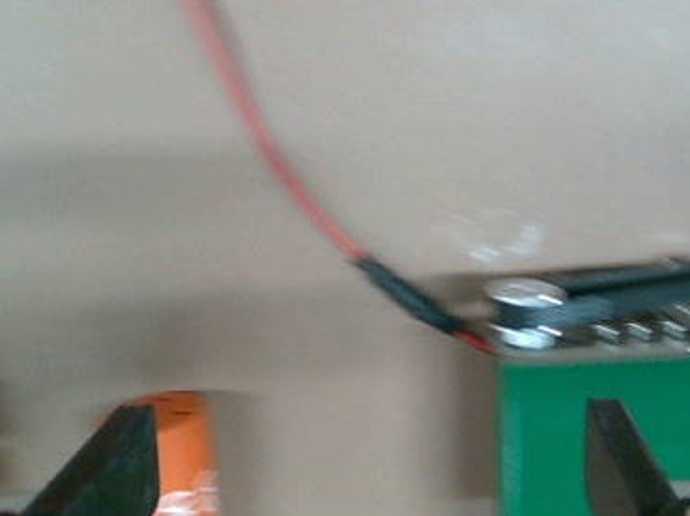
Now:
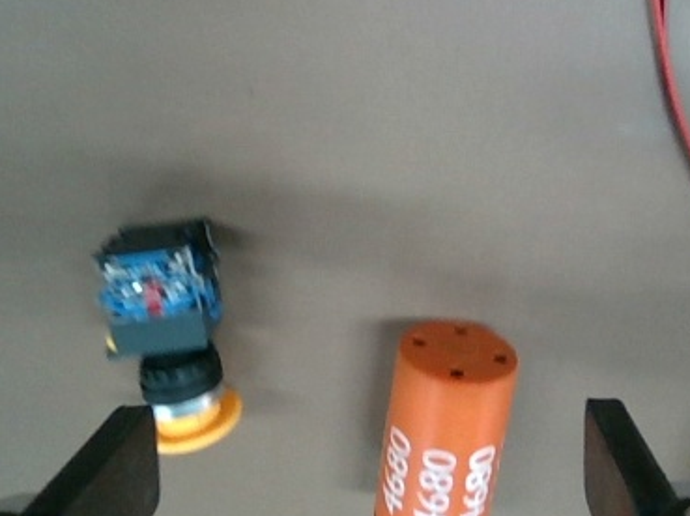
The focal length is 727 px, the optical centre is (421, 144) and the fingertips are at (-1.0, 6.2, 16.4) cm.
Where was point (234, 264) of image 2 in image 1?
out of view
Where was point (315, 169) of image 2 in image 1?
[14, 291]
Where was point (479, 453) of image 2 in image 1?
[169, 498]
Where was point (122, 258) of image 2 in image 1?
out of view
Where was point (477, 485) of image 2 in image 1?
out of view
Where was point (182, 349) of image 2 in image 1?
out of view
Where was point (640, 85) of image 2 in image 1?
[253, 164]
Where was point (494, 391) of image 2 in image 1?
[170, 440]
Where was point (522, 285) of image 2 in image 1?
[215, 351]
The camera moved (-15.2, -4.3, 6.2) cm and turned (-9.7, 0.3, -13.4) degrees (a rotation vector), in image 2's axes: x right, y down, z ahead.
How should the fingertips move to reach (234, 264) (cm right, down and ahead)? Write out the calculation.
In image 1: out of view, so can't triangulate
Estimated depth: about 27.6 cm
Right of the camera = (x - centre x) * depth / focal length = (234 - 421) * 27.6 / 727 = -7.1 cm
Down from the camera = (y - centre y) * depth / focal length = (264 - 144) * 27.6 / 727 = 4.6 cm
Offset = (right, down, depth) - fingertips = (-7.1, 4.6, 27.6) - (-1.0, 6.2, 16.4) = (-6.1, -1.6, 11.2) cm
If I closed now, would that point be between the fingertips? no
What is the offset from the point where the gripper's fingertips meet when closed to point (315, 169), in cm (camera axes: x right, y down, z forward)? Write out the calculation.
In image 1: (14, 291)
Lens distortion: small
Corrected for the turn = (14, 291) rotated by (9.7, -0.3, 13.4) degrees = (4, 70)
Disparity in x = 4 - 315 = -311 px
Pixels from centre = 4 - 421 = -417 px
Depth = (focal length * move right - pixels from centre * move ahead) / disparity = (727 * (-15.2) - (-417) * 6.2) / (-311) = (-11050.4 - (-2585.4)) / (-311) = -8465 / (-311) = 27.2 cm
Right of the camera = (x - centre x) * depth / focal length = (315 - 421) * 27.2 / 727 = -4.0 cm
Down from the camera = (y - centre y) * depth / focal length = (169 - 144) * 27.2 / 727 = 0.9 cm
Offset = (right, down, depth) - fingertips = (-4.0, 0.9, 27.2) - (-1.0, 6.2, 16.4) = (-3.0, -5.3, 10.8) cm
If I closed now, would that point be between the fingertips? no
